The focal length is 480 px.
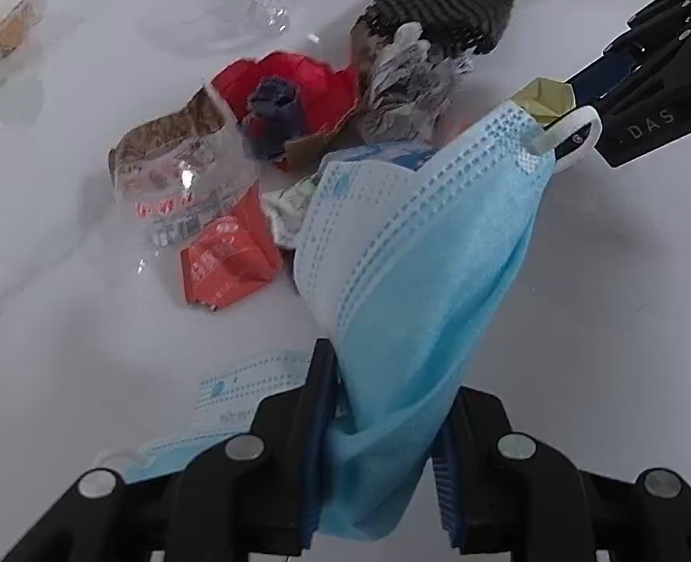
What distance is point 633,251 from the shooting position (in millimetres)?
211

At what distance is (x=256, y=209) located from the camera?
237mm

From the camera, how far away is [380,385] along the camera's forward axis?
98 millimetres

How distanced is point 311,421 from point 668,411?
0.583 feet

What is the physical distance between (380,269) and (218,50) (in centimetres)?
34.8

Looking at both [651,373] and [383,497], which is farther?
[651,373]

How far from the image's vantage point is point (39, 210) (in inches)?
13.32

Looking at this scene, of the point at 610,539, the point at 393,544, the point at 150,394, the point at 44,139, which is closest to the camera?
the point at 610,539

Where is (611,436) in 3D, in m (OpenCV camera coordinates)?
(0.115, 0.070, 0.180)

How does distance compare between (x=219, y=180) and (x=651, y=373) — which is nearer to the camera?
(x=651, y=373)

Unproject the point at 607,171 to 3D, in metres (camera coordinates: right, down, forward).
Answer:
(0.145, -0.059, 0.233)

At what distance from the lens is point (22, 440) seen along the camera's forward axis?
0.25 metres

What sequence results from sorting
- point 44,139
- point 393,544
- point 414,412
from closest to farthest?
1. point 414,412
2. point 393,544
3. point 44,139

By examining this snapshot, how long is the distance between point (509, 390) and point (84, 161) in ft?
1.17

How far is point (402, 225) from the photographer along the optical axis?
101 millimetres

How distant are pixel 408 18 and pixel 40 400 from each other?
34.2 cm

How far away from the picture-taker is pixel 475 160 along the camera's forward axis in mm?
101

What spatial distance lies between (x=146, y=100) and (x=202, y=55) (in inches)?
2.45

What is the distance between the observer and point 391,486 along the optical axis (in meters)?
0.10

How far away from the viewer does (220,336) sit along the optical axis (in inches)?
9.76

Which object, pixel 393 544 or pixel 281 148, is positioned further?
pixel 281 148

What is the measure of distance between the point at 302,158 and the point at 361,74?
0.06 metres

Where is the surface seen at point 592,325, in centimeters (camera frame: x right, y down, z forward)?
(11.5, 2.2, 20.2)
